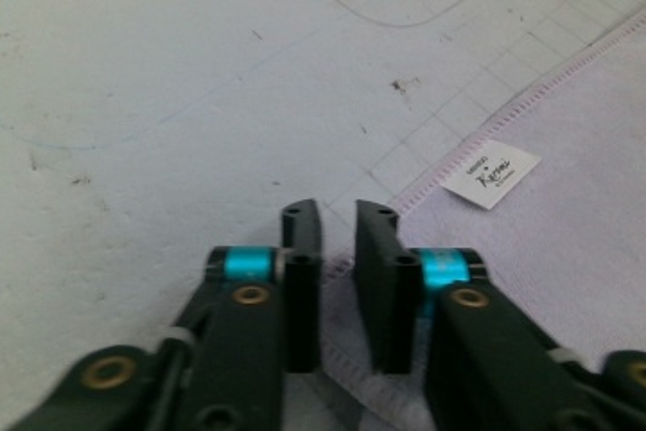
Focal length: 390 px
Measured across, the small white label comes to 0.017 metres.
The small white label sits 0.135 metres from the camera.
